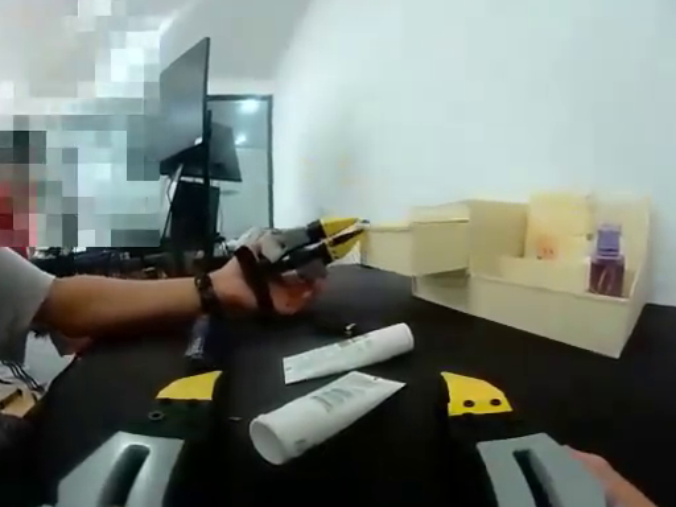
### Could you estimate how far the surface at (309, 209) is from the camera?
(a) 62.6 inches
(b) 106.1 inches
a

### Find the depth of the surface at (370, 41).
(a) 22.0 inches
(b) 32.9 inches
b

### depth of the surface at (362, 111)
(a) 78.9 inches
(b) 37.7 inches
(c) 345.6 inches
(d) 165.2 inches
b

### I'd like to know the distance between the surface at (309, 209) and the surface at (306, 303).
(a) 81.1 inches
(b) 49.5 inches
b

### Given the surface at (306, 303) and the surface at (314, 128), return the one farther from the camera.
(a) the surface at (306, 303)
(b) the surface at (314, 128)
b

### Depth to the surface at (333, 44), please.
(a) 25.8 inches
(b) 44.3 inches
b

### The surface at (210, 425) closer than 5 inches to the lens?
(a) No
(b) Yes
b

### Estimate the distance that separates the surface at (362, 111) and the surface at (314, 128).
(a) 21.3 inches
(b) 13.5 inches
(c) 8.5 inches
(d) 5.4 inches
a

